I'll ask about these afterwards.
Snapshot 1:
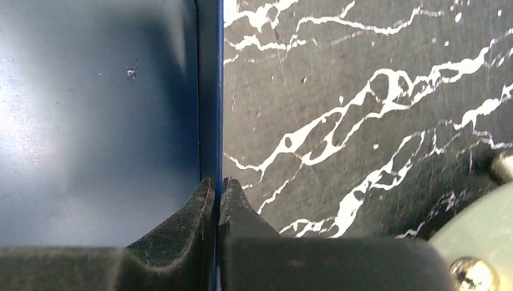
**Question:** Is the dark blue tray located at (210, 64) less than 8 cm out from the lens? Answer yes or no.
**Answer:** no

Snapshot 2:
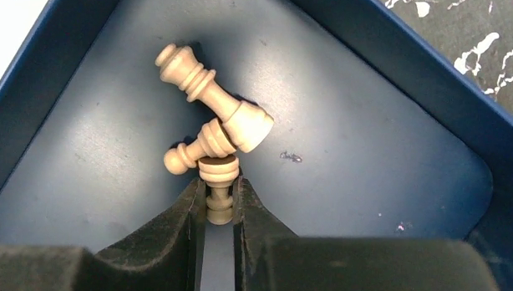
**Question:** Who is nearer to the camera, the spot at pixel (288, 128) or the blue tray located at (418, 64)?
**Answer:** The nearer one is the blue tray located at (418, 64).

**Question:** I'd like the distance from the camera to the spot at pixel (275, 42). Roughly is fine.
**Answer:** About 14 cm from the camera.

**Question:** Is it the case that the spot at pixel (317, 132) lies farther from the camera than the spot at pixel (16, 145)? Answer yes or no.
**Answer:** yes

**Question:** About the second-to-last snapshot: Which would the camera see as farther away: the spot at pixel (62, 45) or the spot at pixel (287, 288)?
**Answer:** Farther: the spot at pixel (62, 45)

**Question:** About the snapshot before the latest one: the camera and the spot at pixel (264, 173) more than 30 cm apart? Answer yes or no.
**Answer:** no

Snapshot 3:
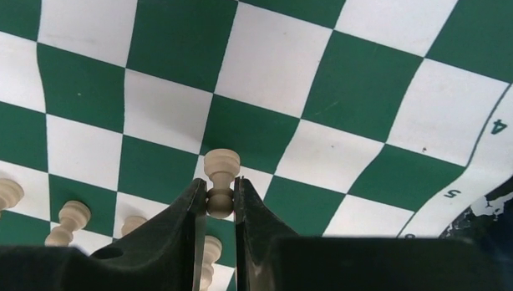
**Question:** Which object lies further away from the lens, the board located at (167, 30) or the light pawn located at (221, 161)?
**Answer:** The farther one is the light pawn.

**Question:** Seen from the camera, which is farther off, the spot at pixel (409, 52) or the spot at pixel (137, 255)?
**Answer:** The spot at pixel (409, 52) is more distant.

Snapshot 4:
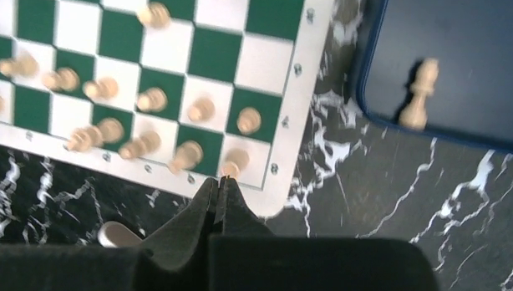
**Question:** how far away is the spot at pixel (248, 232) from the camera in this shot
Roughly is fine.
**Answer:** It's 9 cm away.

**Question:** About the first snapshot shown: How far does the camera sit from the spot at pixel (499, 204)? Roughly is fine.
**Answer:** Somewhere near 21 cm.

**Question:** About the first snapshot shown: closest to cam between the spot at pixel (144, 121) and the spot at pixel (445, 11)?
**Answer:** That would be the spot at pixel (144, 121).

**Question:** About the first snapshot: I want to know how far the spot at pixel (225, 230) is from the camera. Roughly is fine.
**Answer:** The depth is 9 cm.

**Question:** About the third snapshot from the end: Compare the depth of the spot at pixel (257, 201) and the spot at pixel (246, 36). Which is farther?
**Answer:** Probably the spot at pixel (246, 36).

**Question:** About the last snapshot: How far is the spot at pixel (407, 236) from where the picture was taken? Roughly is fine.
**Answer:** Looks like 27 cm.

